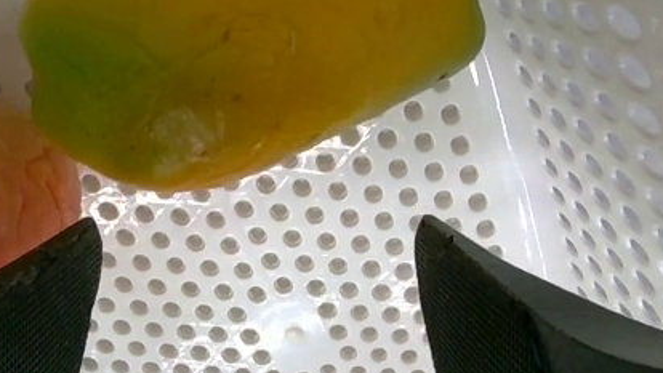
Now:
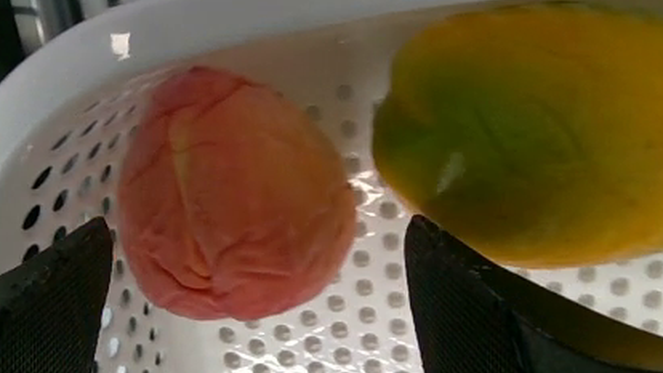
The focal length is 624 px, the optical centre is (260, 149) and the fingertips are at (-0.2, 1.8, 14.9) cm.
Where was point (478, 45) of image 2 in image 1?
out of view
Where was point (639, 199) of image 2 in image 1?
[243, 92]
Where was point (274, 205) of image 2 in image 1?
out of view
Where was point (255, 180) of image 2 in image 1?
out of view
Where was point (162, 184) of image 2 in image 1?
out of view
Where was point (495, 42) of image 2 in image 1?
out of view
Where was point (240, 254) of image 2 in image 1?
out of view
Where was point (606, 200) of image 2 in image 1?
[209, 103]
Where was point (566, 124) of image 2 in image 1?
[137, 40]
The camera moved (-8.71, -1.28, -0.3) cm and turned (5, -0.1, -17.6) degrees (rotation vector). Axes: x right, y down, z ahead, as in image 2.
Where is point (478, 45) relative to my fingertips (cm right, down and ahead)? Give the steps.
In image 1: out of view, so can't triangulate
Depth by eye ≈ 14.6 cm
Right of the camera = (x - centre x) · depth / focal length = (478 - 260) · 14.6 / 624 = 5.1 cm
Down from the camera = (y - centre y) · depth / focal length = (45 - 149) · 14.6 / 624 = -2.4 cm
Offset = (right, down, depth) - fingertips = (5.1, -2.4, 14.6) - (-0.2, 1.8, 14.9) = (5.3, -4.2, -0.3) cm
Between the fingers? no
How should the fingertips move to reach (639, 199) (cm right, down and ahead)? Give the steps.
In image 1: (243, 92)
Lens distortion: small
Corrected for the turn = (243, 92) rotated by (-5, 0.1, 17.6) degrees = (254, 143)
Disparity in x = 254 - 639 = -385 px
Pixels from centre = 254 - 260 = -6 px
Depth = (focal length · move right - pixels from centre · move ahead) / disparity = (624 · (-8.71) - (-6) · (-0.3)) / (-385) = (-5435.04 - 1.8) / (-385) = -5436.84 / (-385) = 14.1 cm
Right of the camera ≈ 8.7 cm
Down from the camera ≈ 1.2 cm
Offset = (right, down, depth) - fingertips = (8.7, 1.2, 14.1) - (-0.2, 1.8, 14.9) = (8.9, -0.6, -0.8) cm
Between the fingers? no
